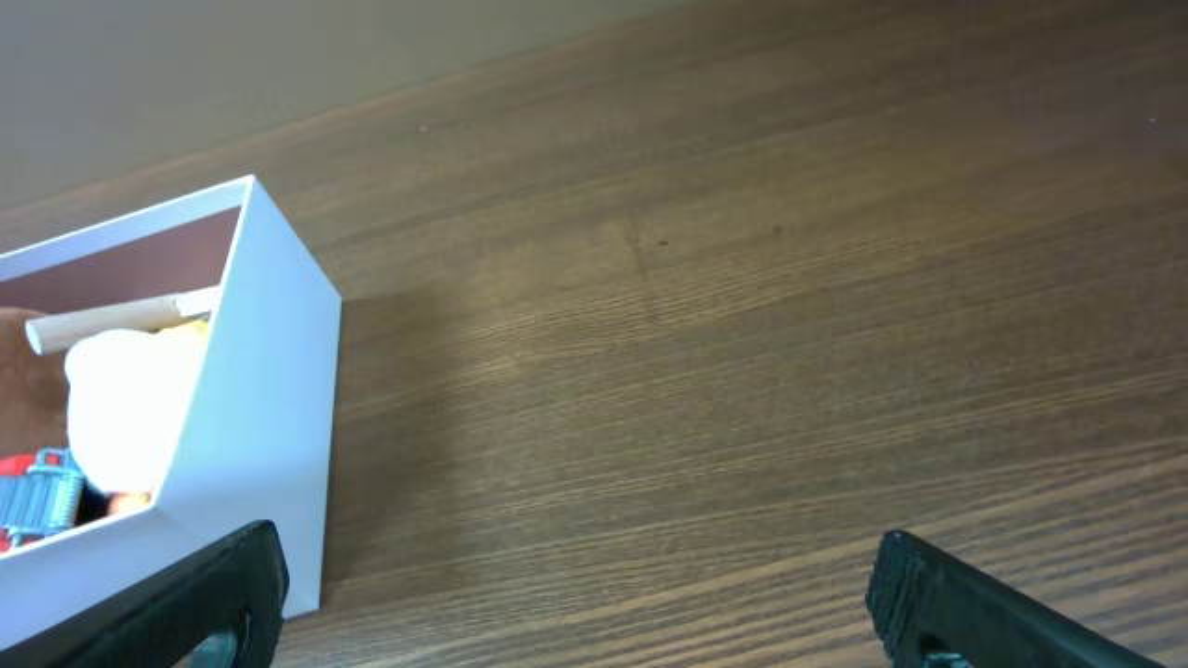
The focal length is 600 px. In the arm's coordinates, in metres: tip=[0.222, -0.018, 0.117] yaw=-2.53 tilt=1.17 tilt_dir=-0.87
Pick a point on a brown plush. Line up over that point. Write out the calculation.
Brown plush: pixel (34, 386)
Spot straight below the gripper: below the image
Error right in the image ≈ -0.267 m
Error up in the image ≈ 0.120 m
Image right, in the arm's axes = (cos(yaw), sin(yaw)) = (cos(-2.53), sin(-2.53)) = (-0.819, -0.574)
Image up, in the arm's axes = (-sin(yaw), cos(yaw)) = (0.574, -0.819)
Move = error right × image right + error up × image up = -0.267 × (-0.819, -0.574) + 0.120 × (0.574, -0.819) = (0.288, 0.055) m
New position = tip + move = (0.222, -0.018) + (0.288, 0.055) = (0.510, 0.037) m
Distance to move = √(0.288² + 0.055²) = 0.293 m
Lined up before moving (within 0.02 m)? 0.293 ≥ 0.02, so no
